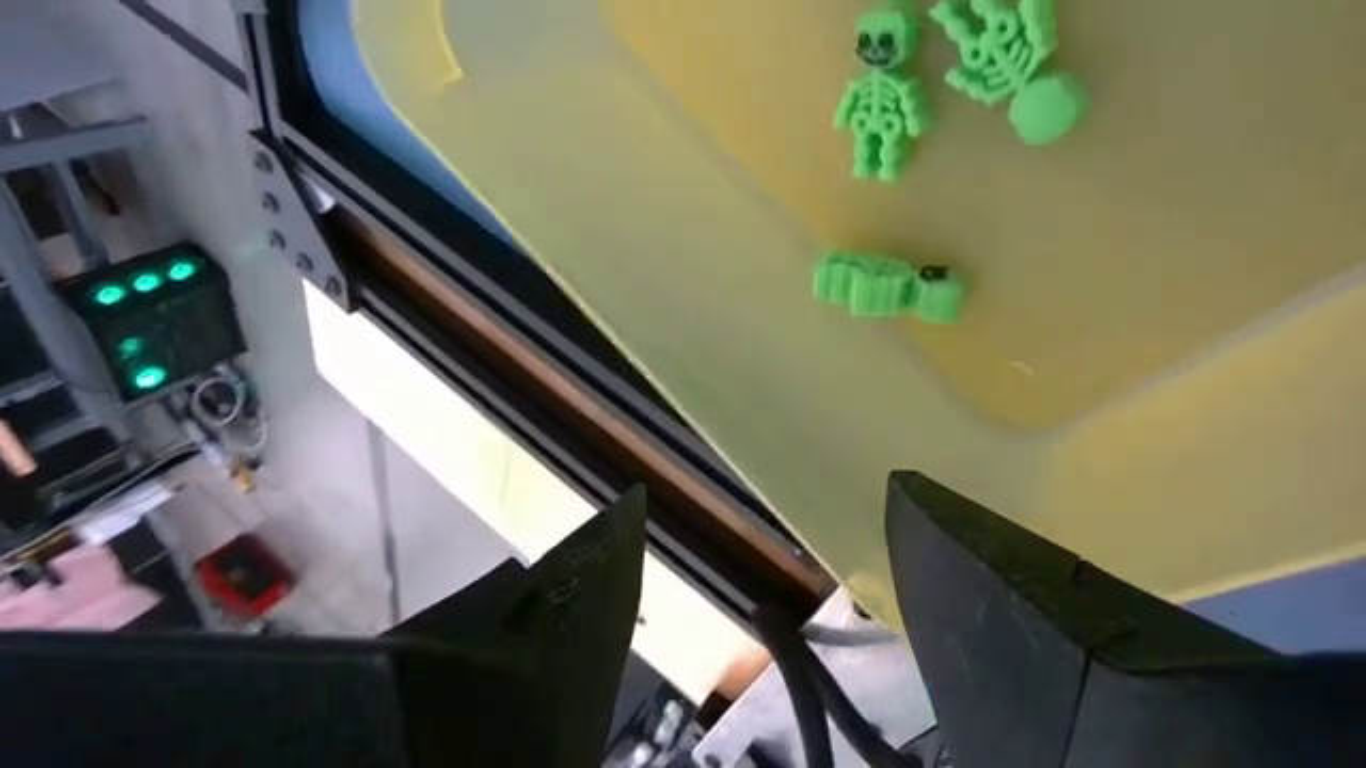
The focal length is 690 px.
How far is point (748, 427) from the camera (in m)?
0.15
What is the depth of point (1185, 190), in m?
0.13
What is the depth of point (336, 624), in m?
4.56
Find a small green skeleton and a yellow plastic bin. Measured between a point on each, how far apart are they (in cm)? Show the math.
Small green skeleton: pixel (880, 114), depth ≈ 14.8 cm
Yellow plastic bin: pixel (1132, 402), depth ≈ 15.7 cm
Offset across the image ≈ 8.7 cm
Depth offset = 15.7 - 14.8 = 0.9 cm
Straight-line distance = √(offset across the image² + depth offset²) = √(8.7² + 0.9²) = 8.7 cm
